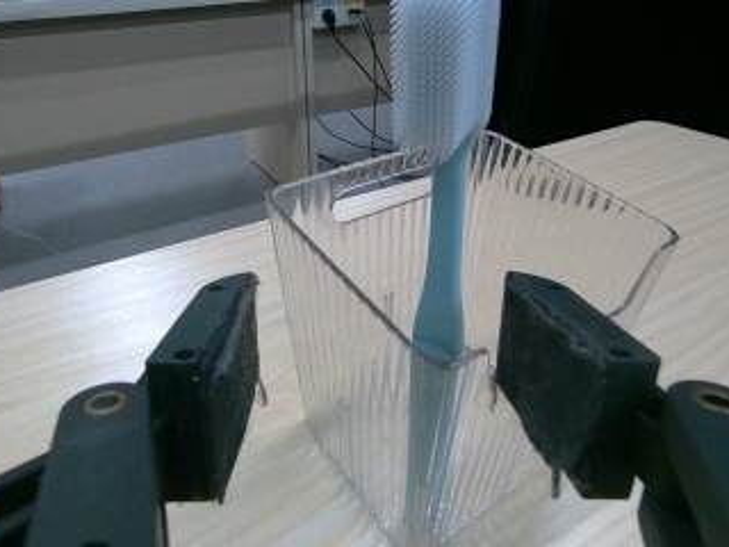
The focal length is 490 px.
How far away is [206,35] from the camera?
4.445ft

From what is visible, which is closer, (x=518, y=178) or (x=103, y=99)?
(x=518, y=178)

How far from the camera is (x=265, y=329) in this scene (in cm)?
28.3

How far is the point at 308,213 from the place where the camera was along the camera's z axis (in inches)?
7.00

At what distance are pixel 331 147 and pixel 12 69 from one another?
3.820 feet

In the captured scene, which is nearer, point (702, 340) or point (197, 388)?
point (197, 388)

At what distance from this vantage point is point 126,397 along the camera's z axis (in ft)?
0.22

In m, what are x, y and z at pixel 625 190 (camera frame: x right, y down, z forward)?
(0.230, -0.074, 0.446)

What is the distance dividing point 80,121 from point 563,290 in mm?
1540

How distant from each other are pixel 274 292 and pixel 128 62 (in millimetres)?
1285

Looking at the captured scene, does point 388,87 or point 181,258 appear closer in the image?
point 181,258

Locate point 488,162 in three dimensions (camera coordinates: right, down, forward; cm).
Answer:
(5.3, -4.7, 21.2)

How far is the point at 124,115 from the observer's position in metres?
1.37

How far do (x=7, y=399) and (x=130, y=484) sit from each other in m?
0.24

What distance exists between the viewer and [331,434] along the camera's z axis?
196 millimetres

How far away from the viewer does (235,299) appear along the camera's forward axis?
9.0 centimetres

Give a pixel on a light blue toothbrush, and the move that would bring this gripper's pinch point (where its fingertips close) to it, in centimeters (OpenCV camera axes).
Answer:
(445,260), offset (1.3, -0.9, 0.0)

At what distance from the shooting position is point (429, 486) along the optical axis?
145 millimetres
